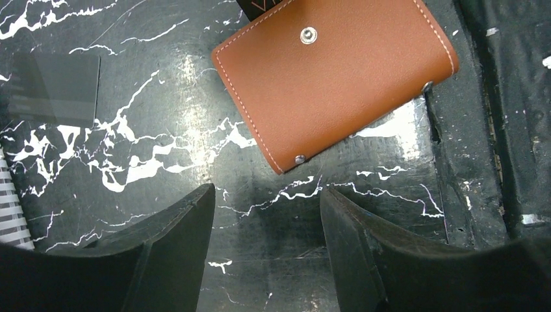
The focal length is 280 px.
<question>Looking at the fingertips, which is closer: the white slotted basket at [14, 231] or the card holder at [329, 61]? Use a full sentence.</question>
<answer>Of the white slotted basket at [14, 231] and the card holder at [329, 61], the one closer to the gripper's fingertips is the card holder.</answer>
<question>Find the distance between the black card at [54, 79] and the camera. (in cm) Tell me briefly.</question>
<answer>The black card at [54, 79] sits 21.2 centimeters from the camera.</answer>
<question>The black card at [54, 79], left of the hand or right of it? Use a full sentence.</question>
<answer>Relative to the end effector, the black card at [54, 79] falls on the left.</answer>
